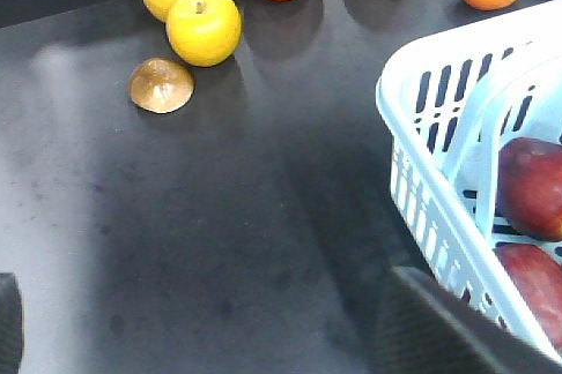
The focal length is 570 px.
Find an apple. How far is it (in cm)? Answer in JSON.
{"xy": [541, 193], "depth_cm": 43.0}
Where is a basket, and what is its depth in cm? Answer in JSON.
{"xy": [497, 74], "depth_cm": 28.8}
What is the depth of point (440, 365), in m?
0.098
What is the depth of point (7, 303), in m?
0.111
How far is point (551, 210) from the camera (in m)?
0.429
